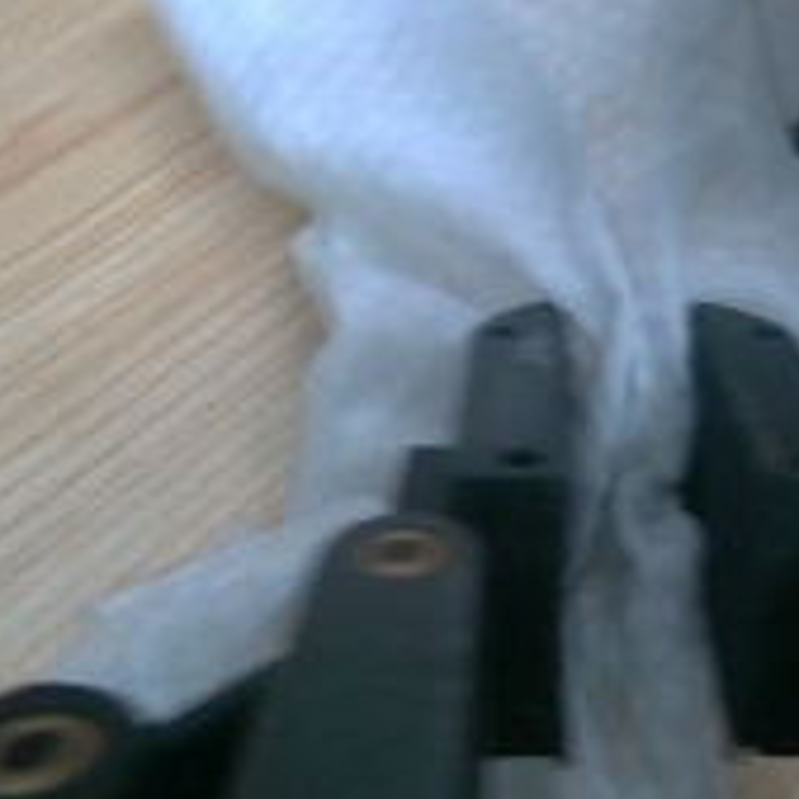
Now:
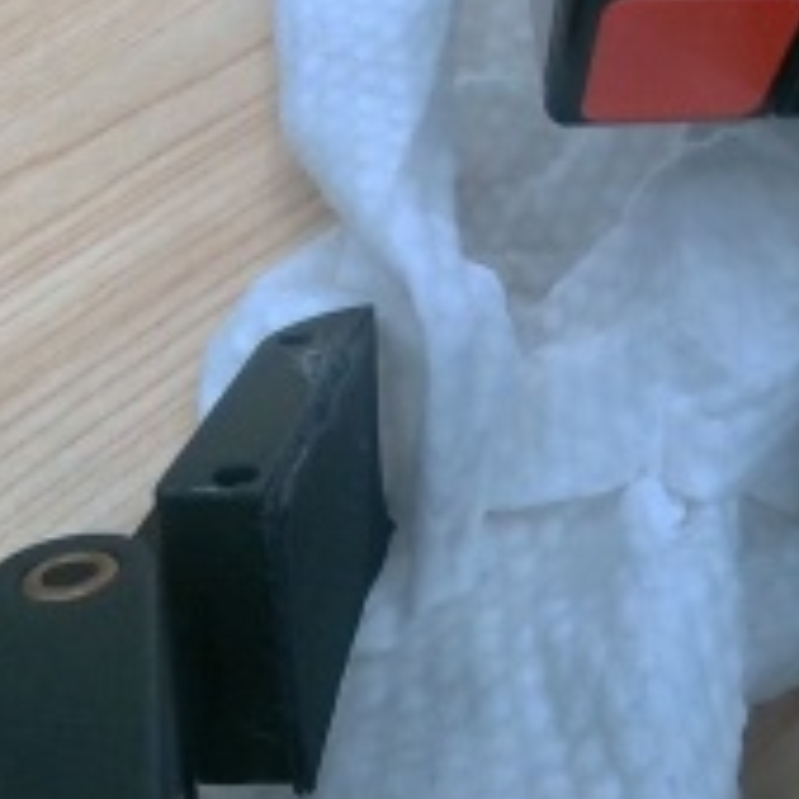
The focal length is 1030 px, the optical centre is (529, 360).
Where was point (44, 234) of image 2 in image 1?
[193, 152]
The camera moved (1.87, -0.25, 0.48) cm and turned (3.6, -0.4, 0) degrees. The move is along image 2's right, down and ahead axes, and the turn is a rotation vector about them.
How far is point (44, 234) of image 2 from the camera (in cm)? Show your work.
Match in image 1: (193, 152)
Lens distortion: small
Corrected for the turn = (193, 152) rotated by (-3.6, 0.4, 0) degrees = (204, 219)
Parallax in x = 204 - 44 = 160 px
Pixels from centre = 204 - 529 = -325 px
Depth = (focal length × move right - pixels from centre × move ahead) / parallax = (1030 × 1.87 - (-325) × 0.48) / 160 = (1926.1 - (-156)) / 160 = 2082.1 / 160 = 13.0 cm
